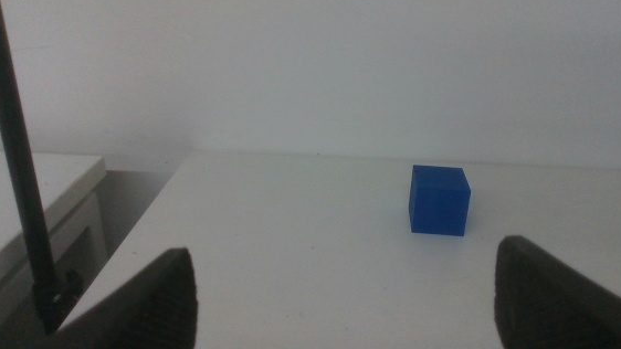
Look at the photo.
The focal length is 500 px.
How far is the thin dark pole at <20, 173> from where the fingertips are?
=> 42.3 cm
